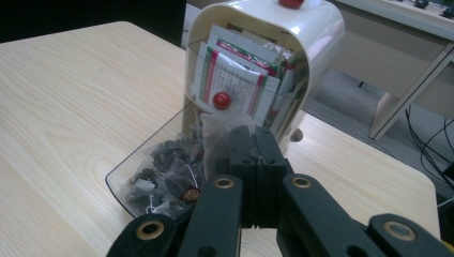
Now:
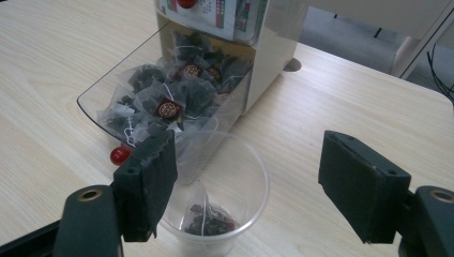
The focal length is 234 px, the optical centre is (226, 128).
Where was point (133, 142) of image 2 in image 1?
hidden
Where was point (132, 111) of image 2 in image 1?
[152, 186]
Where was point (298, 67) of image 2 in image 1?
[300, 138]
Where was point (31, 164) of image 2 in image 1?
[45, 233]
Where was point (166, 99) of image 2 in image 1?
[191, 185]
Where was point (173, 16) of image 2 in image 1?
[204, 106]
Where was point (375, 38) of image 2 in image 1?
[359, 87]
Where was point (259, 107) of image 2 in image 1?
hidden
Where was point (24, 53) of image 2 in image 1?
[41, 100]
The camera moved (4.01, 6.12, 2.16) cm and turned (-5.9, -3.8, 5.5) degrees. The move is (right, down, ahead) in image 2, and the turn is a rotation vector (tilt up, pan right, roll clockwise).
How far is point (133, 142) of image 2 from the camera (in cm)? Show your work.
Same point in image 1: hidden, so can't triangulate
Estimated depth ≈ 20.5 cm
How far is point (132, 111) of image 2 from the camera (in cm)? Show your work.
Same point in image 1: (152, 186)
Lens distortion: small
With the camera's turn undone = (152, 186) rotated by (5.9, 3.8, -5.5) degrees = (175, 166)
Disparity in y = 166 - 111 = 55 px
Pixels from centre = 166 - 128 = 38 px
Depth = (focal length × move down - pixels from centre × move ahead) / disparity = (234 × 6.12 - 38 × 2.16) / 55 = (1432.08 - 82.08) / 55 = 1350 / 55 = 24.5 cm
